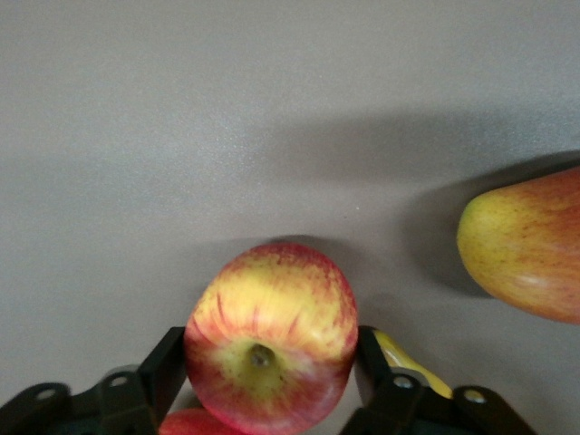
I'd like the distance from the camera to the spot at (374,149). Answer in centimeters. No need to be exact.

17 centimeters, roughly.

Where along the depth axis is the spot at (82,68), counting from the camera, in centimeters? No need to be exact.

Its depth is about 18 centimeters.

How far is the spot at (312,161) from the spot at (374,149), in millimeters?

Somewhere around 30 millimeters.

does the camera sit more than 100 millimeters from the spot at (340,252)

yes

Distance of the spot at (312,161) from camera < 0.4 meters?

yes

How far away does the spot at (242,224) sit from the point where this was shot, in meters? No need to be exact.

Approximately 0.18 meters.

